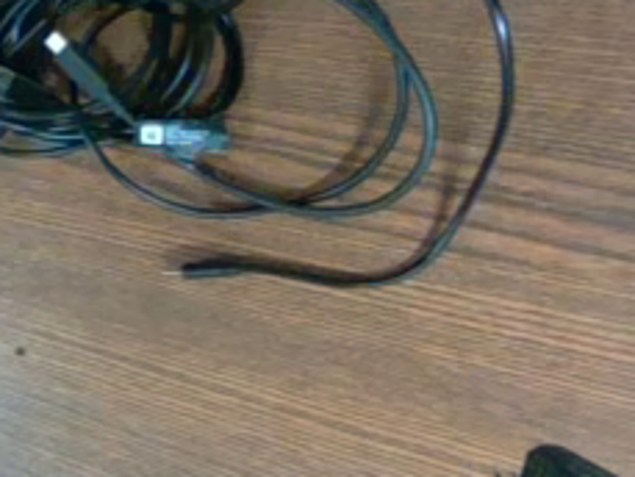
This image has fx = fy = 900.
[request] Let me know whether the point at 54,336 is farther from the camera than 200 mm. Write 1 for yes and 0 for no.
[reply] 1
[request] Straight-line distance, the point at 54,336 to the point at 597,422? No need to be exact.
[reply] 195 mm
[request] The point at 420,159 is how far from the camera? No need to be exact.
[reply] 326 mm
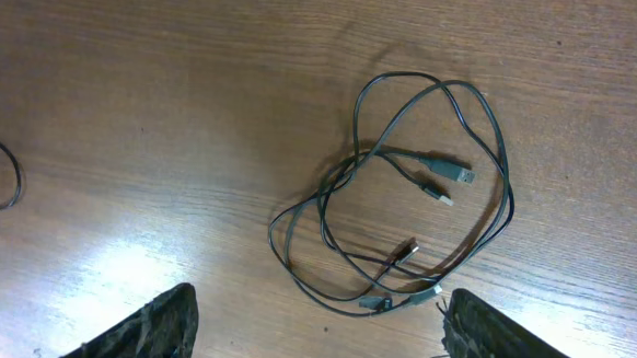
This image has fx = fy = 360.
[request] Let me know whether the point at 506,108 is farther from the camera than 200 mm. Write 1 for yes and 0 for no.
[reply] 1
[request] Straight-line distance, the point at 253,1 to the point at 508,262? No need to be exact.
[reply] 342 mm
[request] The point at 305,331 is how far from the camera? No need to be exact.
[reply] 384 mm
